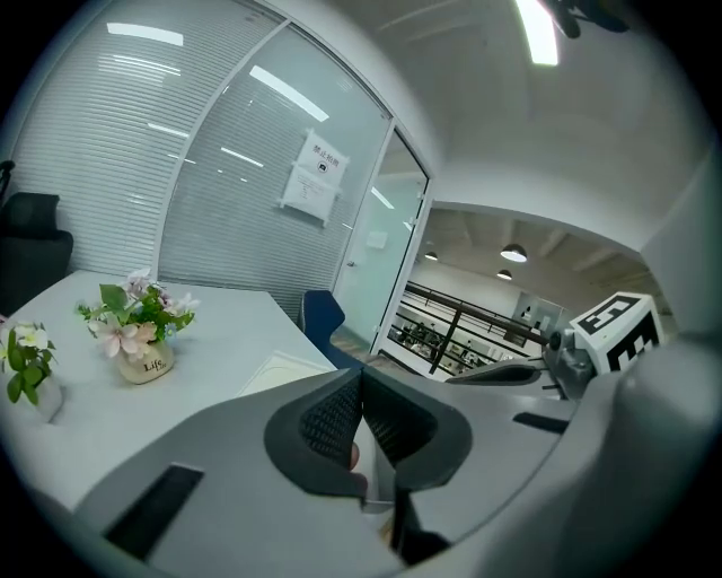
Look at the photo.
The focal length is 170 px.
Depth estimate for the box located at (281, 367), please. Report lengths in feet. Roughly 1.0 ft
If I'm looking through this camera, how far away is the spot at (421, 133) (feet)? Roughly 4.6 ft
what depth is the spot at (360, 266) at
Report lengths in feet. Roughly 7.5 ft
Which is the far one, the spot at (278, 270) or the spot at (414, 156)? The spot at (414, 156)
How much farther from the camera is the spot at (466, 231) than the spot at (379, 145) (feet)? Roughly 8.0 ft
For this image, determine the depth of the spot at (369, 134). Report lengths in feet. Roughly 3.4 ft
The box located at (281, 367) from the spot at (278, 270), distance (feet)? Roughly 2.5 ft
